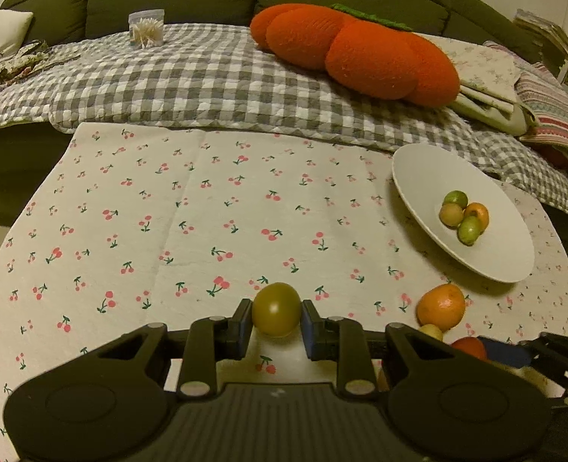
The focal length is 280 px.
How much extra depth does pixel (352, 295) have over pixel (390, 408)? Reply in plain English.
The gap is 15.7 cm.
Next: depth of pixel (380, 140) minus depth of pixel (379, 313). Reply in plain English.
About 13.9 cm further away.
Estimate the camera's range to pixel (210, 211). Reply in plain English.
It's 24.1 cm away.
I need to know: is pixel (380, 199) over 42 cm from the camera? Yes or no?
no
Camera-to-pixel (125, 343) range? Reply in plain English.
Depth: 7.7 cm.
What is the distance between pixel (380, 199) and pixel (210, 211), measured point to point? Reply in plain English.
About 17.5 cm, straight-line.
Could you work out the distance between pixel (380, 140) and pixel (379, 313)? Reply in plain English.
Around 23.4 cm.
